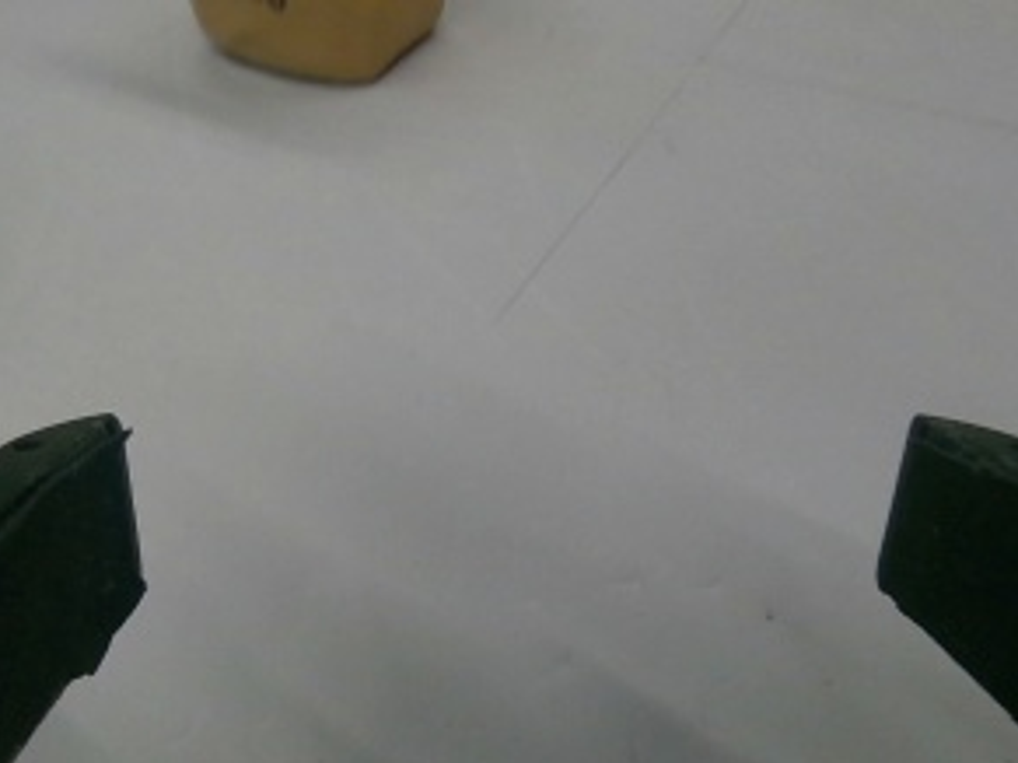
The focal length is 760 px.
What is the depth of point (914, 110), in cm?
22.1
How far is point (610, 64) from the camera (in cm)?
24.6
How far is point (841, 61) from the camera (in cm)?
23.9
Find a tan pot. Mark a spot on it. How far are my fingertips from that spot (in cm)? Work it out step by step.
Where the fingertips would meet: at (503, 463), depth ≈ 11.2 cm
Tan pot: at (316, 40), depth ≈ 23.3 cm
Ahead = object depth - fingertip depth = 23.3 - 11.2 = 12.1 cm
Right of the fingertips ≈ -4.8 cm
Down from the fingertips ≈ -12.3 cm
Straight-line distance = √(ahead² + right² + down²) = √(12.1² + (-4.8)² + (-12.3)²) = 17.9 cm
